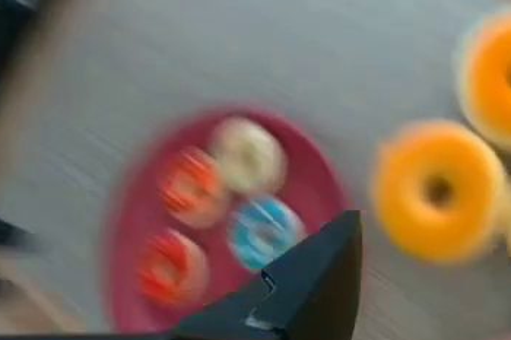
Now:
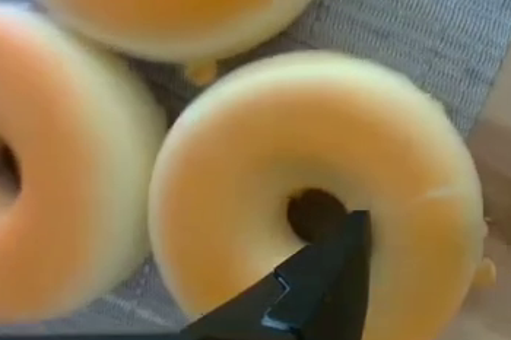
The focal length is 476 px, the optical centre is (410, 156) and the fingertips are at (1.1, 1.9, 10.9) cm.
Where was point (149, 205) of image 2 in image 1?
out of view
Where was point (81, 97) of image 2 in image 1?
[491, 165]
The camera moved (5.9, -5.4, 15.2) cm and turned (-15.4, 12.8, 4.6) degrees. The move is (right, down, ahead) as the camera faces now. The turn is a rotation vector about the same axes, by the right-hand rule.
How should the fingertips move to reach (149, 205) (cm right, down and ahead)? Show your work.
Same point in image 1: out of view, so can't triangulate
Depth ≈ 11.3 cm
Right of the camera = (x − centre x) × depth / focal length = (149 − 410) × 11.3 / 476 = -6.2 cm
Down from the camera = (y − centre y) × depth / focal length = (205 − 156) × 11.3 / 476 = 1.2 cm
Offset = (right, down, depth) − fingertips = (-6.2, 1.2, 11.3) − (1.1, 1.9, 10.9) = (-7.3, -0.7, 0.4) cm
If I closed now, would that point be between the fingertips? no
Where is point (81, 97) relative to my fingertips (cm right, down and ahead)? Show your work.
Same point in image 1: (491, 165)
Lens distortion: small
Without the rotation = (491, 165) rotated by (15.4, -12.8, -4.6) degrees = (379, 32)
Parallax in x = 379 − 81 = 298 px
Pixels from centre = 379 − 410 = -31 px
Depth = (focal length × move right − pixels from centre × move ahead) / parallax = (476 × 5.9 − (-31) × 15.2) / 298 = (2808.4 − (-471.2)) / 298 = 3279.6 / 298 = 11.0 cm
Right of the camera = (x − centre x) × depth / focal length = (81 − 410) × 11.0 / 476 = -7.6 cm
Down from the camera = (y − centre y) × depth / focal length = (97 − 156) × 11.0 / 476 = -1.4 cm
Offset = (right, down, depth) − fingertips = (-7.6, -1.4, 11.0) − (1.1, 1.9, 10.9) = (-8.7, -3.3, 0.1) cm
If I closed now, would that point be between the fingertips? no
